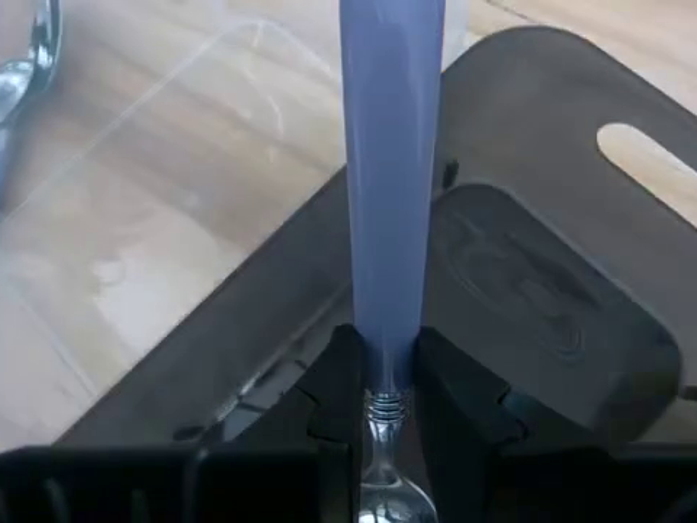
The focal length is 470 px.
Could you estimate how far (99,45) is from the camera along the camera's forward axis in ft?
0.80

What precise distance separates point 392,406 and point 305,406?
44 millimetres

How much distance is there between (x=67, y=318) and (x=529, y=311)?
7.88 inches

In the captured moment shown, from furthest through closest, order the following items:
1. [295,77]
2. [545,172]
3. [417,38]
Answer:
[295,77]
[545,172]
[417,38]

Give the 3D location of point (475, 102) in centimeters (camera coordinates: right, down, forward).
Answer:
(5.9, -7.4, 21.7)

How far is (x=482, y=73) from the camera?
0.22 metres

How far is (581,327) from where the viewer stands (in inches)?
7.40

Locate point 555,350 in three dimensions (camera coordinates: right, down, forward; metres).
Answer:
(0.083, 0.036, 0.187)

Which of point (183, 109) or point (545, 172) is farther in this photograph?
point (183, 109)

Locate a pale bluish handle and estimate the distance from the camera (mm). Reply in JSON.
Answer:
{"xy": [389, 175], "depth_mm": 89}

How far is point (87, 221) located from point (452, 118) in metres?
0.18

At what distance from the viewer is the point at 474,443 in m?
0.07

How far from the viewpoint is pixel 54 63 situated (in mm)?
242

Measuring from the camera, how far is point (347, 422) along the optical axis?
6.4 centimetres

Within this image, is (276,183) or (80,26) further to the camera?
(80,26)

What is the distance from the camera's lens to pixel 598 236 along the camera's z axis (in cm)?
19.7

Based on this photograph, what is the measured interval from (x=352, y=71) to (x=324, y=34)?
0.558 feet

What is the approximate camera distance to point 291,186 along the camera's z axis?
215mm
